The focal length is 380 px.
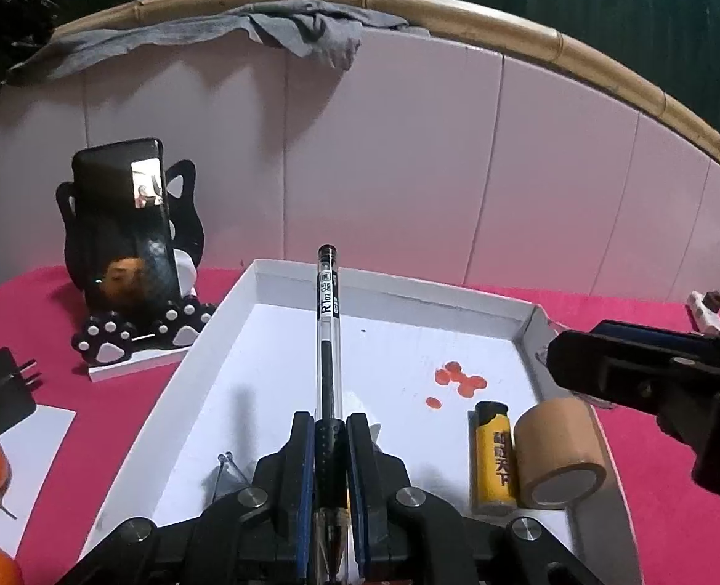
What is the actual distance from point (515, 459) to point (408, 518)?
0.16m

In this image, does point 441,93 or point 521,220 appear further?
point 521,220

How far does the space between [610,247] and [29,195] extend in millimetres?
683

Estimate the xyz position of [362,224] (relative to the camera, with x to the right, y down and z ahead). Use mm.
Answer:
(3, -66, 365)

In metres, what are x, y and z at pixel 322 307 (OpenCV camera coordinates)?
(-0.015, 0.006, 0.151)

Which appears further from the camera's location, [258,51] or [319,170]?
[319,170]

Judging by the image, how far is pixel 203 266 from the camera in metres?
0.36

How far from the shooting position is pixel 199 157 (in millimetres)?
310

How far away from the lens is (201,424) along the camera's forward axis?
20.5 cm

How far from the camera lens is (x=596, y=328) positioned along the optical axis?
5.01 inches

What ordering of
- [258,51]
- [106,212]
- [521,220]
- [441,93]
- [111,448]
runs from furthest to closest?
[521,220]
[441,93]
[258,51]
[106,212]
[111,448]

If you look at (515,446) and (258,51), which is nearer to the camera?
(515,446)

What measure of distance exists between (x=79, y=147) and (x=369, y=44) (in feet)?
0.94

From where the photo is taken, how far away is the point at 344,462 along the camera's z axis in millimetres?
106

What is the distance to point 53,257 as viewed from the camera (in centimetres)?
32.4

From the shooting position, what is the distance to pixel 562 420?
0.18 metres

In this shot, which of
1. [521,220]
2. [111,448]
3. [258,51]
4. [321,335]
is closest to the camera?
[321,335]

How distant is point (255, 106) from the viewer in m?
0.30

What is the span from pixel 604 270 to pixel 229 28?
496 mm

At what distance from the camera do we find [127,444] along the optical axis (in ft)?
0.59

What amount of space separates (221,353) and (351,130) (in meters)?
0.22

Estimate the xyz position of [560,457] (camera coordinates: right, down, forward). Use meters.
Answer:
(0.106, 0.081, 0.162)

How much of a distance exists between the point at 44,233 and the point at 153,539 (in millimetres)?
413
